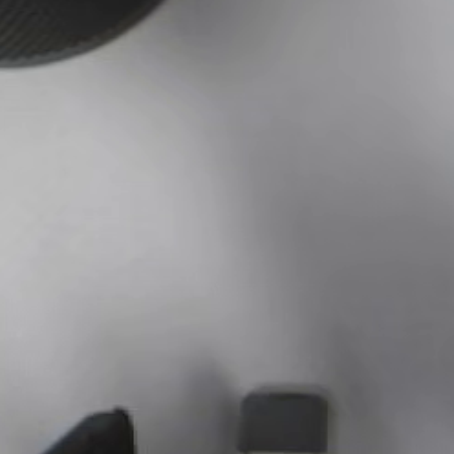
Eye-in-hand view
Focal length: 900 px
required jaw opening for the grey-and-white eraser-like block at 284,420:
1.0 centimeters
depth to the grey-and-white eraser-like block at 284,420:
15.4 centimeters
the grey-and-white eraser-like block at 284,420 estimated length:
1.5 centimeters
